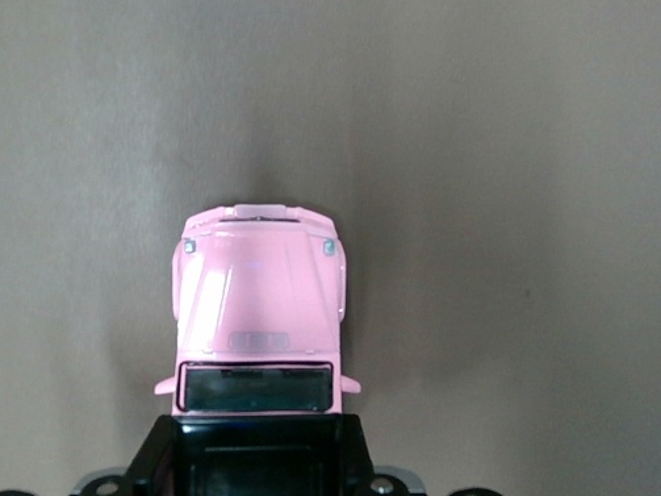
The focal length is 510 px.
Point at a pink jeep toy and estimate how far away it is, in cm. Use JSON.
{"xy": [260, 269], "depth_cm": 14.2}
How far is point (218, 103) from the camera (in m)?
0.17
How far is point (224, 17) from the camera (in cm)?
16.3
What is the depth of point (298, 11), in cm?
16.4
